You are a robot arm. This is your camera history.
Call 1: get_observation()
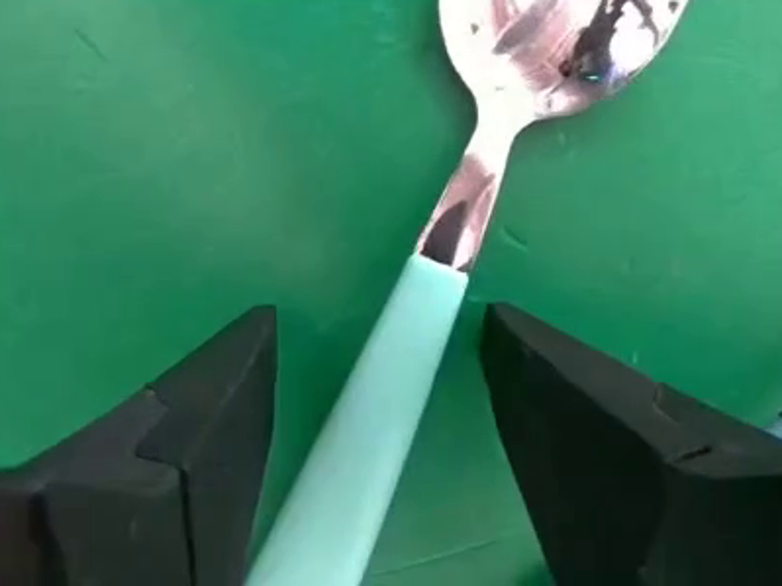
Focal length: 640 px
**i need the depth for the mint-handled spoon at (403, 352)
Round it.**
0.09 metres

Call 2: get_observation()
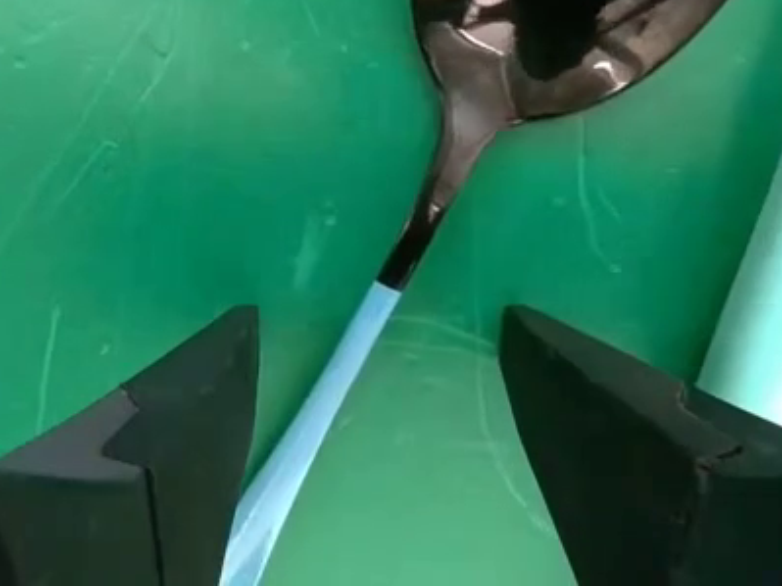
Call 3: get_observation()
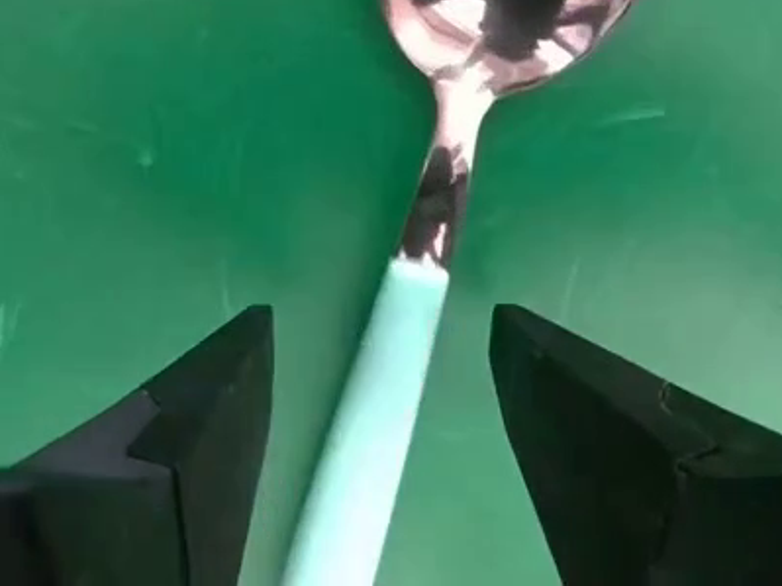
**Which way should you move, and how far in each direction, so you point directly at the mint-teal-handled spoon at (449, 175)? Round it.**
0.01 metres right, 0.03 metres up

